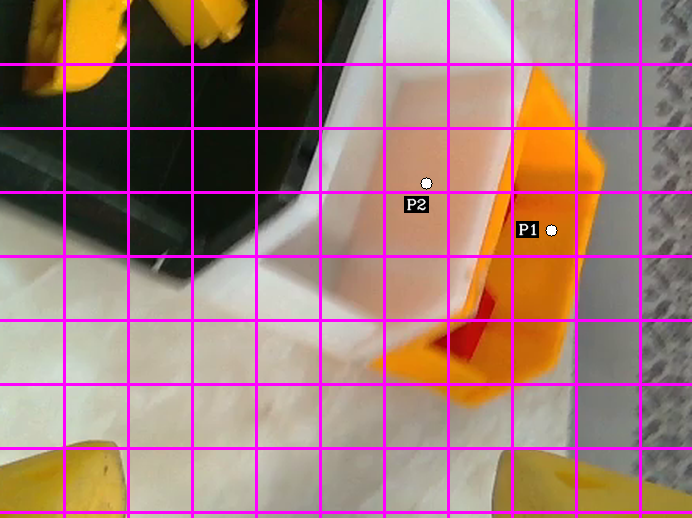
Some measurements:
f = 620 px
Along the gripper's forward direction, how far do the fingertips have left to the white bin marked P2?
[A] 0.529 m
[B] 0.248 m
B

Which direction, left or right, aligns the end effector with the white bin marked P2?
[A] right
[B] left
A

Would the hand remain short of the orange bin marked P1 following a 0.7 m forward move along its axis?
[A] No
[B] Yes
A

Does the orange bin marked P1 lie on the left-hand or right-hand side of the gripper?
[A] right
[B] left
A

